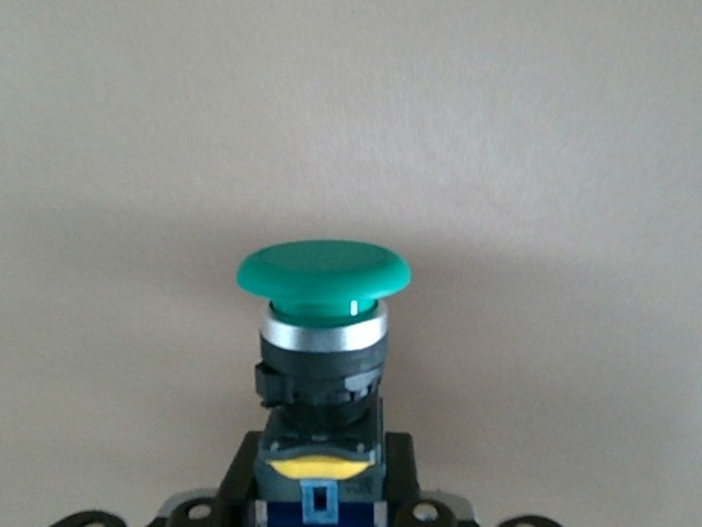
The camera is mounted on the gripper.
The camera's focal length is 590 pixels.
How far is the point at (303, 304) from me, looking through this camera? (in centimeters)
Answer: 12.8 cm
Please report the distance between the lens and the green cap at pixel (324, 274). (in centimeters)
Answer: 12.9 cm
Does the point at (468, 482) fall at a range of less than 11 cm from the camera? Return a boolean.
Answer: false
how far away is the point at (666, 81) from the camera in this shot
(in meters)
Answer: 0.223 m
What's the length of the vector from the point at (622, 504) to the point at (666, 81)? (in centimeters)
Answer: 17.4 cm
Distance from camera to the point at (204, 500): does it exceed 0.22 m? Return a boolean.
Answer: false
